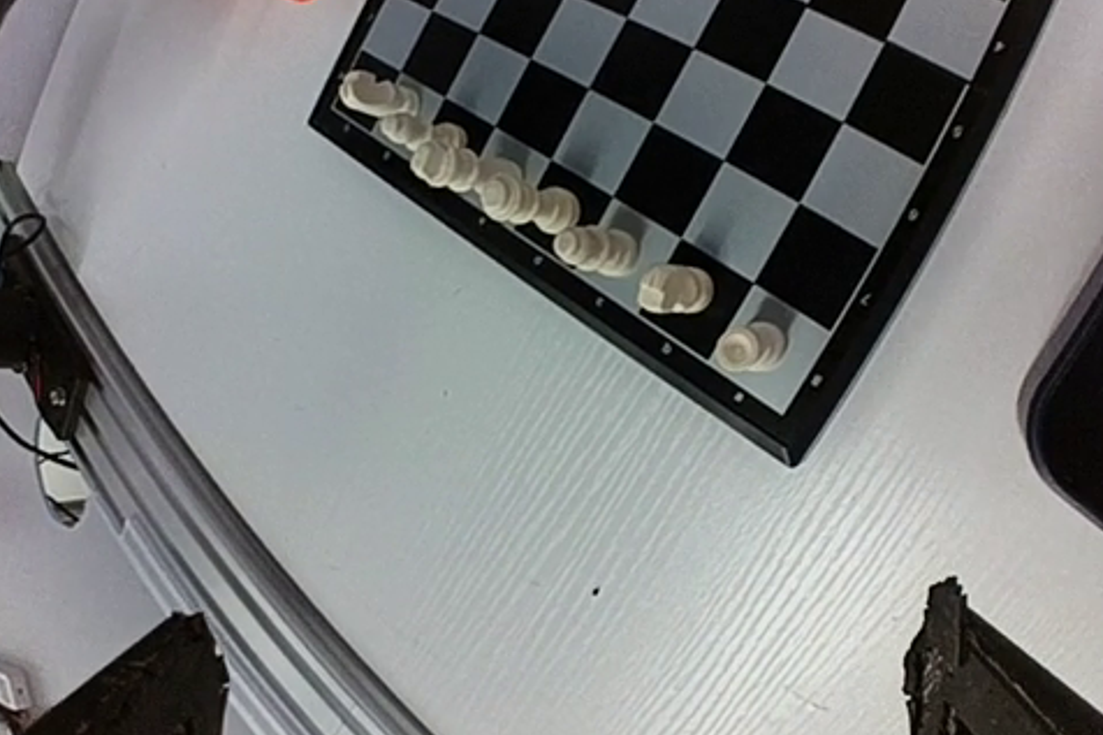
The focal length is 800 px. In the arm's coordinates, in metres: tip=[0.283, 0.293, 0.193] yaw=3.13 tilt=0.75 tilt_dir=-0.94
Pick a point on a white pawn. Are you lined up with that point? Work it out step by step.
White pawn: at (754, 346)
Where the gripper would land, going straight down: (833, 465)
Gap right in the image ≈ -0.016 m
Gap up in the image ≈ 0.043 m
Image right, in the arm's axes = (cos(yaw), sin(yaw)) = (cos(3.13), sin(3.13)) = (-1.000, 0.012)
Image up, in the arm's axes = (-sin(yaw), cos(yaw)) = (-0.012, -1.000)
Move = gap right * image right + gap up * image up = -0.016 * (-1.000, 0.012) + 0.043 * (-0.012, -1.000) = (0.015, -0.043) m
New position = tip + move = (0.283, 0.293) + (0.015, -0.043) = (0.298, 0.250) m
Length of the move = sqrt(0.015^2 + (-0.043)^2) = 0.046 m
Lined up (within 0.02 m)? 0.046 >= 0.02, so no
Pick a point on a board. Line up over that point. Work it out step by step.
Board: at (749, 31)
Where the gripper would land, going straight down: (833, 465)
Gap right in the image ≈ -0.019 m
Gap up in the image ≈ 0.155 m
Image right, in the arm's axes = (cos(yaw), sin(yaw)) = (cos(3.13), sin(3.13)) = (-1.000, 0.012)
Image up, in the arm's axes = (-sin(yaw), cos(yaw)) = (-0.012, -1.000)
Move = gap right * image right + gap up * image up = -0.019 * (-1.000, 0.012) + 0.155 * (-0.012, -1.000) = (0.017, -0.155) m
New position = tip + move = (0.283, 0.293) + (0.017, -0.155) = (0.300, 0.138) m
Length of the move = sqrt(0.017^2 + (-0.155)^2) = 0.156 m
Lined up before the move (within 0.02 m)? 0.156 >= 0.02, so no
